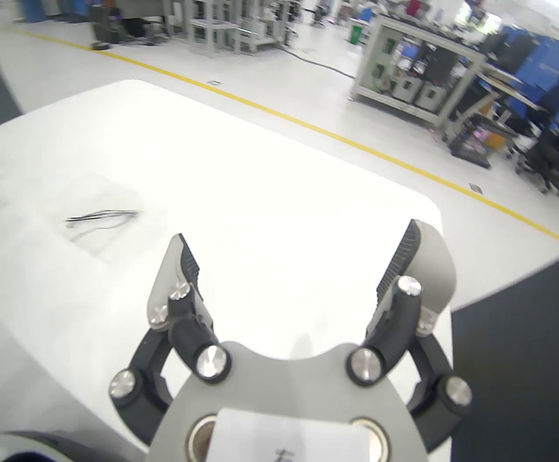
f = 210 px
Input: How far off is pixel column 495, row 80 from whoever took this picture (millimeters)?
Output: approx. 2113 mm
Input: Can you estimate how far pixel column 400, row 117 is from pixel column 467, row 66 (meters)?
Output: approx. 0.878 m
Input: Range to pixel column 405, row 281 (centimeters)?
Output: approx. 7.9 cm
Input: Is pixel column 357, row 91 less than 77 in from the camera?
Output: nope
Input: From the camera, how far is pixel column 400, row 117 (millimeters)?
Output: approx. 2961 mm
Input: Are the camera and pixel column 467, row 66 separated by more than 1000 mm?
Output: yep
